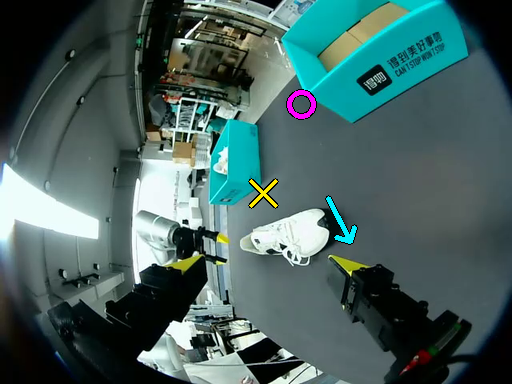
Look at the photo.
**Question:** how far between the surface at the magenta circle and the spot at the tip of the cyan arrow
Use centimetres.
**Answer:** 41 cm

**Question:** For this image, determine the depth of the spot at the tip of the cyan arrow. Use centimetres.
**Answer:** 31 cm

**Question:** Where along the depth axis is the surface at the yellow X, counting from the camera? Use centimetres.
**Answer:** 64 cm

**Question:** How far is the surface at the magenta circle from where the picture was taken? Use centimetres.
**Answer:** 46 cm

